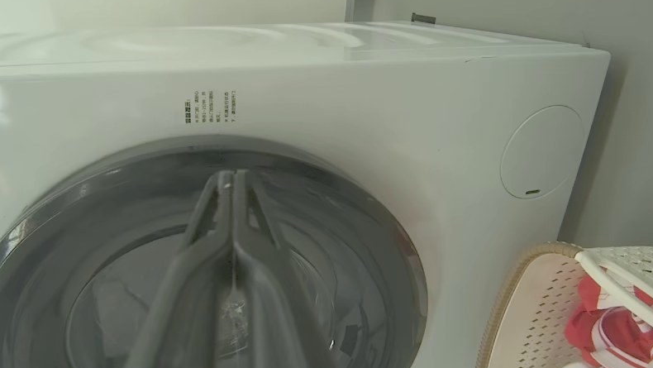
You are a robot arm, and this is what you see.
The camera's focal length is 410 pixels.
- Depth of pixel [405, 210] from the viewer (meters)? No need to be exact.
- About 0.48 m.
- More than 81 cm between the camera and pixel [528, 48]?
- nope
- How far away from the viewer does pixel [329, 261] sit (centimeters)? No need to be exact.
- Estimated at 47 cm.
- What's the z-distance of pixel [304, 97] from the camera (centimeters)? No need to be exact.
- About 40 cm from the camera.
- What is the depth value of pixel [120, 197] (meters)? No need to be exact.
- Pixel [120, 197] sits about 0.35 m away.
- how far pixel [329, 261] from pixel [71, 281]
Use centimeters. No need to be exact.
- Roughly 28 cm in a straight line.
